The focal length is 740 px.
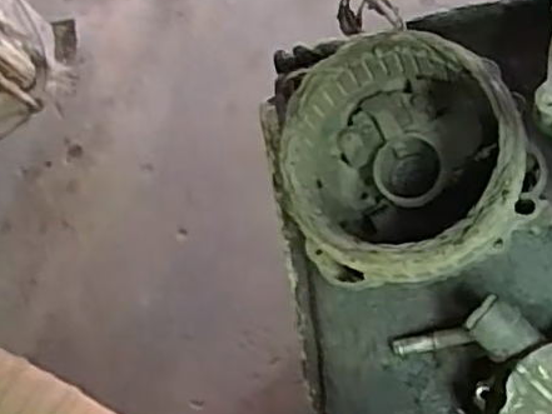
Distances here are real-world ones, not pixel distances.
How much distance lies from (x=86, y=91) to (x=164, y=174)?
0.27 metres

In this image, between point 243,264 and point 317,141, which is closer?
point 317,141

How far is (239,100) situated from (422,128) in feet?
3.74

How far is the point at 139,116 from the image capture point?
5.228 feet

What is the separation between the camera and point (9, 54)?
1.53 meters

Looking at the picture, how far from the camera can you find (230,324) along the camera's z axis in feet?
4.50

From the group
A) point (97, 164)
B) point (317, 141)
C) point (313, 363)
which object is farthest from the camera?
point (97, 164)

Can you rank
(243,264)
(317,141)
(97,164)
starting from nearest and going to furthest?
1. (317,141)
2. (243,264)
3. (97,164)

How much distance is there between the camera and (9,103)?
5.327ft

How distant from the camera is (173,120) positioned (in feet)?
5.16

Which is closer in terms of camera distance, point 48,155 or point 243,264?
point 243,264

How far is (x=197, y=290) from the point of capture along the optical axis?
1414mm

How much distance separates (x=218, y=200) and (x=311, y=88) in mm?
1097

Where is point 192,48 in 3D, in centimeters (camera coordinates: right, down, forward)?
(-17.6, -34.2, 162.2)

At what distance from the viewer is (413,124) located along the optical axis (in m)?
0.45

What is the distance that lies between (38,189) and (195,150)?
0.31 meters

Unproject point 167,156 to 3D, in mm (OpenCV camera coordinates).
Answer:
(-214, -103, 1549)

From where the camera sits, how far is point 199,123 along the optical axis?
61.41 inches

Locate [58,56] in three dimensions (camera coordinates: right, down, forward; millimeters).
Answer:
(-460, -326, 1676)

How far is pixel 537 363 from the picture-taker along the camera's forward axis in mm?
385

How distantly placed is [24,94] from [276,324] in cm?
71.9

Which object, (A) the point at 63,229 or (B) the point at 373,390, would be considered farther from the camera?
(A) the point at 63,229

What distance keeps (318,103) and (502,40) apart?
6.49 inches
